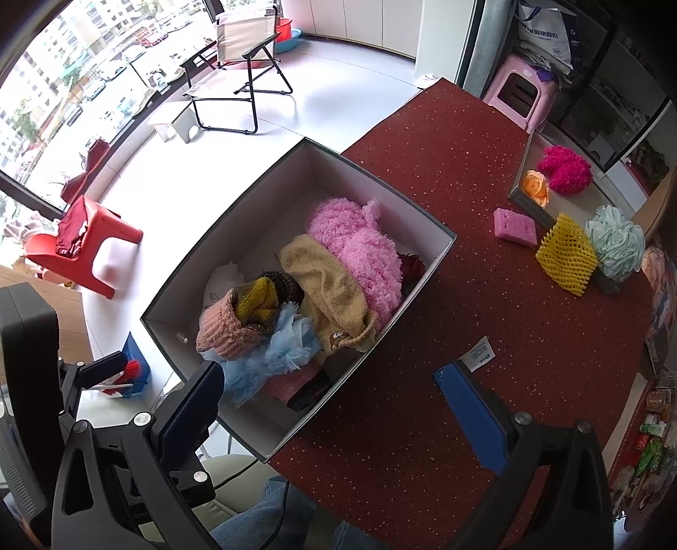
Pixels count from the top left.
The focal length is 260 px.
camera-nearest of the peach knit hat at (220, 326) and the grey box at (237, 254): The peach knit hat.
the tray at (529, 203) depth (from camera): 30 cm.
nearest pick (the tan fleece at (330, 288), the pink sponge at (514, 226)): The tan fleece.
the point at (450, 432) to the yellow-brown knit at (258, 301) depth separation: 5 cm.
the point at (367, 76) depth from viewpoint: 112 cm.
camera proximity the point at (278, 242) vs the point at (135, 179): The point at (278, 242).
lens-to-small packet at (478, 353) distance: 28 cm.
farther one between the point at (420, 152) and the point at (280, 419): The point at (420, 152).
